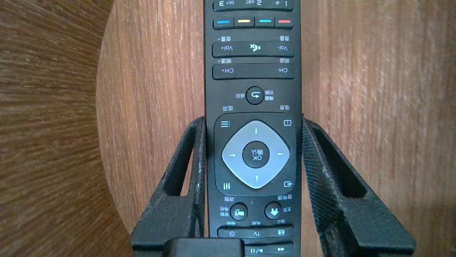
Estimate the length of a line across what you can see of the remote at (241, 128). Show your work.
True size ≈ 4.8 cm
Endpoints: (206, 128), (301, 128)
Size in the image = 301 - 206 = 95 px
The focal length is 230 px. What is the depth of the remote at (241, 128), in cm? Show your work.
Depth = focal length * true size / size in the image = 230 * 4.8 / 95 = 11.6 cm
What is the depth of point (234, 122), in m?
0.113
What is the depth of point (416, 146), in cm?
15.0
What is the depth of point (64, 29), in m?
0.122
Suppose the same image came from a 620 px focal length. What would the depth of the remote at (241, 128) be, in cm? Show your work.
Depth = focal length * true size / size in the image = 620 * 4.8 / 95 = 31.3 cm
